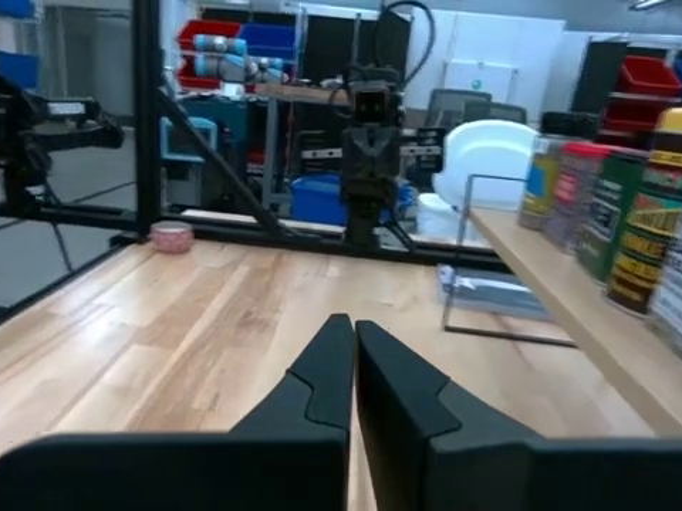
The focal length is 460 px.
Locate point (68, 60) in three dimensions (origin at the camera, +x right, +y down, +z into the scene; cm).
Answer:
(-238.5, -171.2, 387.5)

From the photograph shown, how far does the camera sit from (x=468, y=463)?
49mm

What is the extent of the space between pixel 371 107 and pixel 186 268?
1.092ft

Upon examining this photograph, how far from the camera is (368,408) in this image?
0.09m

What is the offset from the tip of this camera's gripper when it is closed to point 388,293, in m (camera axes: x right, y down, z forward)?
(0.060, 0.032, 0.527)

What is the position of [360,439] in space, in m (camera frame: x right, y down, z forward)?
(0.014, 0.140, 0.351)

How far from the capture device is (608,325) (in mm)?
245

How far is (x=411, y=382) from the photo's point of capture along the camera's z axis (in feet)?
0.24

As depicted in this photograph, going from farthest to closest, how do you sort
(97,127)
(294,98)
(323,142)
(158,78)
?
1. (294,98)
2. (97,127)
3. (158,78)
4. (323,142)

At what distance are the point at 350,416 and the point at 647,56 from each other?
4.66 metres

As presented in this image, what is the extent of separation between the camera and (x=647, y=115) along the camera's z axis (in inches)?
138.37

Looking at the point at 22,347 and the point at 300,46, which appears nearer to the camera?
the point at 22,347

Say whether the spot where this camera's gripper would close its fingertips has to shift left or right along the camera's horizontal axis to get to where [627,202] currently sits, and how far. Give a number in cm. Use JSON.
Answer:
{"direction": "right", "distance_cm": 16.6}

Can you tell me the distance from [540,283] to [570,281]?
0.02m

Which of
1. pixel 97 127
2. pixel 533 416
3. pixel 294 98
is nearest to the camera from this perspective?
pixel 533 416

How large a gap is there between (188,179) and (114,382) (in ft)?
8.40

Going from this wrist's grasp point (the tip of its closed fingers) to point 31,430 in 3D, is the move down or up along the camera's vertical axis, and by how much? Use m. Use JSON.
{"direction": "down", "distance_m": 0.108}

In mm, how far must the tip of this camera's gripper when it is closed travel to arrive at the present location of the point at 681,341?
184

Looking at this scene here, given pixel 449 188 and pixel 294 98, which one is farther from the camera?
pixel 294 98

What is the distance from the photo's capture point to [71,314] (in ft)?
1.58

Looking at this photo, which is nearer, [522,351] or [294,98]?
[522,351]

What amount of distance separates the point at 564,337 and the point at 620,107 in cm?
364.7

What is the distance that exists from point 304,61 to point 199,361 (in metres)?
3.52

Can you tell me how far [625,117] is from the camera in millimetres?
3529

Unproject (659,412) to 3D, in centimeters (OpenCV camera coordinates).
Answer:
(11.8, 5.8, 17.8)

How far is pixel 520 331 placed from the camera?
56.5 centimetres

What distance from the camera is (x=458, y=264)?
0.77 metres
